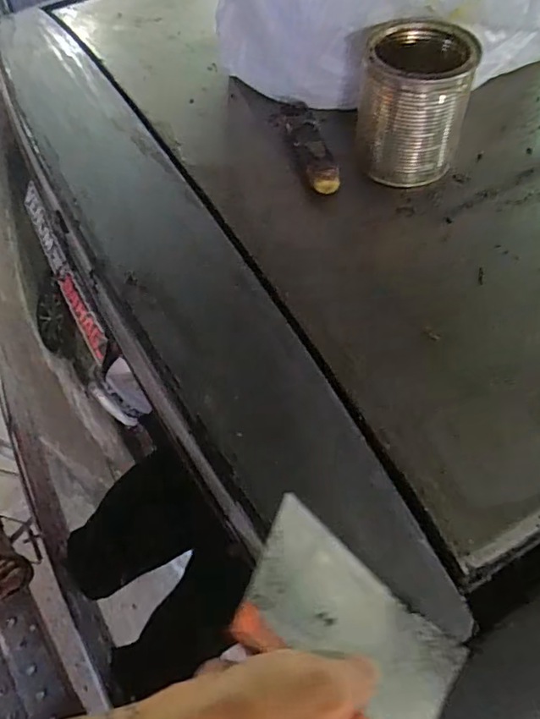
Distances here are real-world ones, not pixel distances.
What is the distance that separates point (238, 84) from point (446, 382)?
44.3cm

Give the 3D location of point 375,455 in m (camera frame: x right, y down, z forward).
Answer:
(0.079, 0.072, 0.400)

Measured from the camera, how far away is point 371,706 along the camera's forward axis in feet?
0.949

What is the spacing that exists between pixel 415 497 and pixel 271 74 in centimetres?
47.9

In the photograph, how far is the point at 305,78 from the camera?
0.563m

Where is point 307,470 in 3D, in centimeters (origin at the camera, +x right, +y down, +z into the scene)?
(2.8, 8.2, 39.4)

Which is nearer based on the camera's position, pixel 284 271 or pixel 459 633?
pixel 459 633

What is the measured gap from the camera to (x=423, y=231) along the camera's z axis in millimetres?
503

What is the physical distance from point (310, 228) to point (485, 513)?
11.42 inches

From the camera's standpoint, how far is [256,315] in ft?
1.528

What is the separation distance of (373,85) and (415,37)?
78mm

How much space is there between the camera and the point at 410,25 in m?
0.487

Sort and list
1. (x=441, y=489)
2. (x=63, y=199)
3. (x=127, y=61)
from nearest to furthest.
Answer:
(x=441, y=489) → (x=63, y=199) → (x=127, y=61)

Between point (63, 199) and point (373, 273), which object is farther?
point (63, 199)

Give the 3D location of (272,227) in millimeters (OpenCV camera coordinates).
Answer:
(3, -125, 509)

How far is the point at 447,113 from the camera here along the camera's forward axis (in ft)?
1.544

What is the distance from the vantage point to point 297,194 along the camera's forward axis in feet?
1.723

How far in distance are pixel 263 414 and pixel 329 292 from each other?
0.133m

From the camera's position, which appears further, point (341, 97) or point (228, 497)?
point (341, 97)

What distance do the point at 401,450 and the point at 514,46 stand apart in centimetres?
44.7

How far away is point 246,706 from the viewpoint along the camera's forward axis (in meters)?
0.244

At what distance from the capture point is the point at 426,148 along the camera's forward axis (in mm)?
499

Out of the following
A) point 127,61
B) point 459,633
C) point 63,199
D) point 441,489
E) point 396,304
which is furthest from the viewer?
point 127,61
